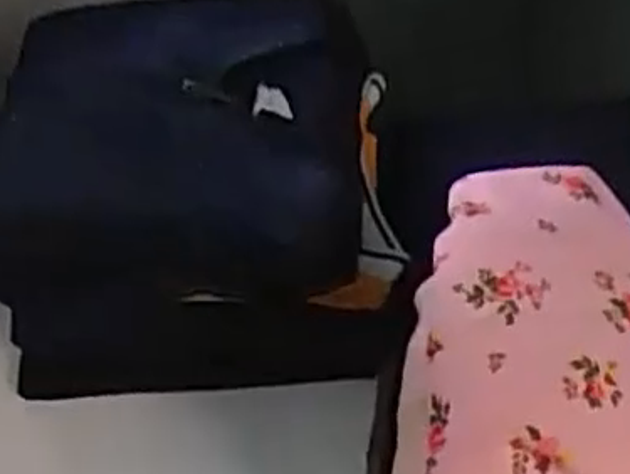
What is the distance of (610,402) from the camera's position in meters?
0.433

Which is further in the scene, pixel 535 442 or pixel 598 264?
pixel 598 264

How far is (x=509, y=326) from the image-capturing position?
0.454 metres

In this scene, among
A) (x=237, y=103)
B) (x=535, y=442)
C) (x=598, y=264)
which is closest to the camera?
(x=535, y=442)

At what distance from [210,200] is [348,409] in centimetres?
16.7

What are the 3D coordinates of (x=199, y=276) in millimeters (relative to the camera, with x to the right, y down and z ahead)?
(-67, 24, 618)

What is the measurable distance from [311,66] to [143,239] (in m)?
0.155

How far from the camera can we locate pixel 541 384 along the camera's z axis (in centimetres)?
43.6

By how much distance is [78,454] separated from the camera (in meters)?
0.677

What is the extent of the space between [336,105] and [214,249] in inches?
5.89

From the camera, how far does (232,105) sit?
664 mm

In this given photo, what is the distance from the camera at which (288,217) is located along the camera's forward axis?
58.2cm

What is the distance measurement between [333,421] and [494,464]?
25.0cm

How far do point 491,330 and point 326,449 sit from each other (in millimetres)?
241

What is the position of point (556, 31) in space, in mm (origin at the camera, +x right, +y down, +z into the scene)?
(246, -209, 1071)

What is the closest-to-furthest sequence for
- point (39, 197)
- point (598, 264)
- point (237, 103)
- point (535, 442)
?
point (535, 442) < point (598, 264) < point (39, 197) < point (237, 103)

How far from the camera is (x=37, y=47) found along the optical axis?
660 millimetres

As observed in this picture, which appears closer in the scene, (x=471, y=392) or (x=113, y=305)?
(x=471, y=392)

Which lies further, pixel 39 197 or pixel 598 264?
pixel 39 197

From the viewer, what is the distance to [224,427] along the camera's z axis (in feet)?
2.228

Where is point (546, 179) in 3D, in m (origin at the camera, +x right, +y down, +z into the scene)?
(0.117, -0.029, 0.525)

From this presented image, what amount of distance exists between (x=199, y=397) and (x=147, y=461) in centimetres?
5.3

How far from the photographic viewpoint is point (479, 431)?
432 millimetres
